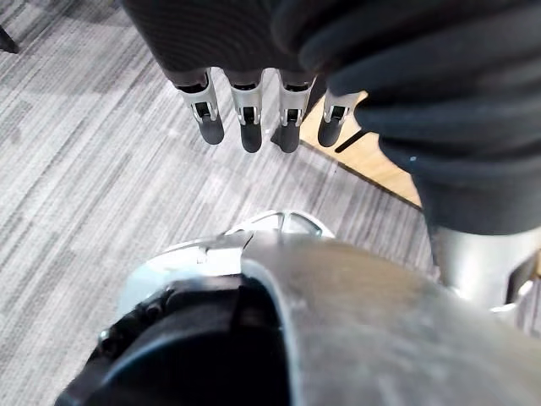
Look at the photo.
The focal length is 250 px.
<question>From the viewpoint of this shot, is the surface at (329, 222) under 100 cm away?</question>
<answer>Yes.</answer>
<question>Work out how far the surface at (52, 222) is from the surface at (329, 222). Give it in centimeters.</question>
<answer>Looks like 63.5 cm.</answer>
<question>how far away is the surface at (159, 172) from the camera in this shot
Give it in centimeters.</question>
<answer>60.8 cm, roughly.</answer>
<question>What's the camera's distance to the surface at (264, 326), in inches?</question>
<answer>Close to 3.1 in.</answer>
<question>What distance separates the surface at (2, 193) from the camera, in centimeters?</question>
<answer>52.1 cm, roughly.</answer>
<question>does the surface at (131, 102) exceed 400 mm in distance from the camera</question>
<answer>Yes.</answer>
